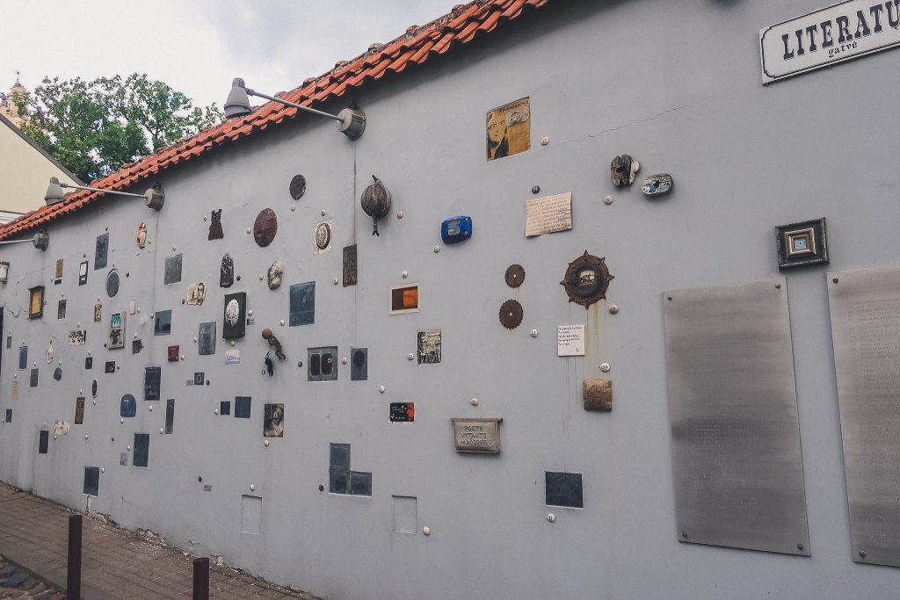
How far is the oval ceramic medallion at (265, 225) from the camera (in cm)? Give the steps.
Endpoints: (265, 208), (265, 247)
Actual size ~ 33.8 cm
Apparent size = 247 - 208 = 39 px
Focal length ~ 650 px
Depth = focal length * actual size / apparent size = 650 * 33.8 / 39 = 563.3 cm
